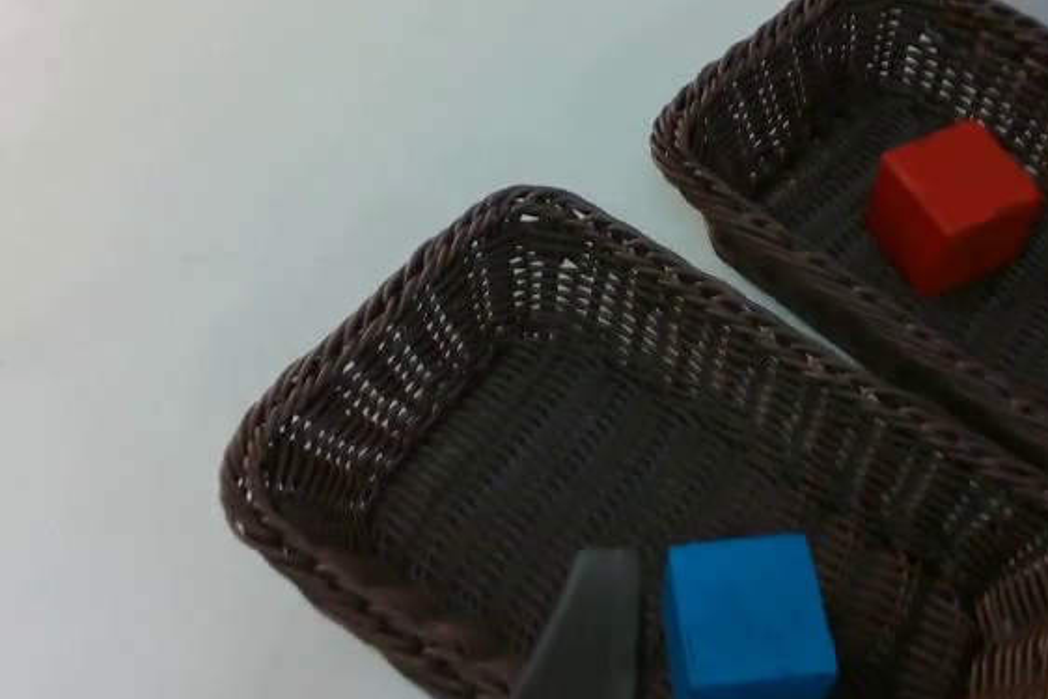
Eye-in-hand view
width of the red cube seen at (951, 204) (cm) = 6.7
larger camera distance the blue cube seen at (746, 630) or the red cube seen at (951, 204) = red cube
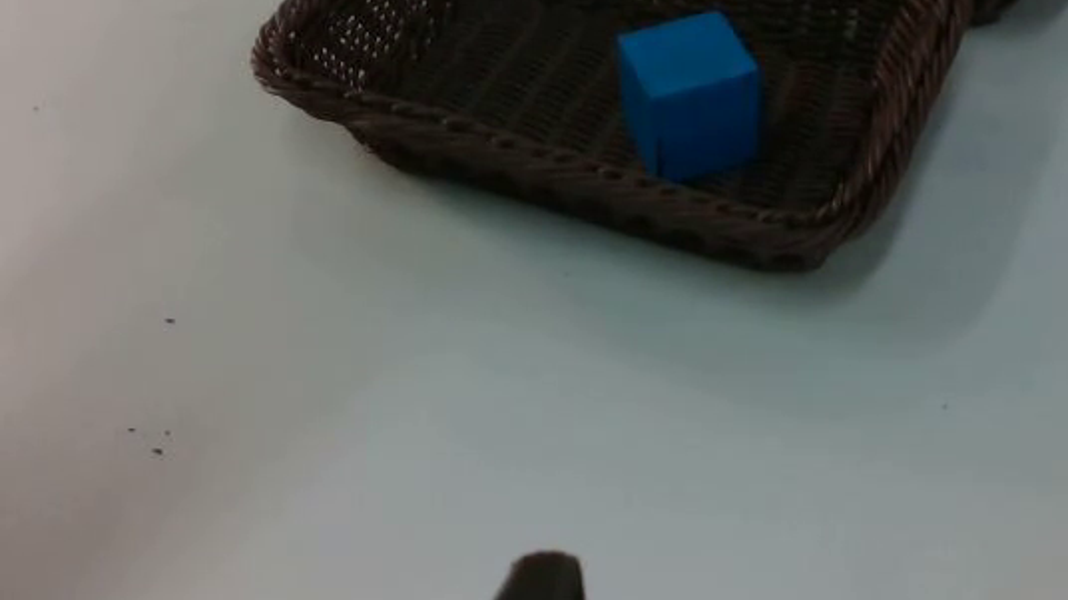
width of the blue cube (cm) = 6.4
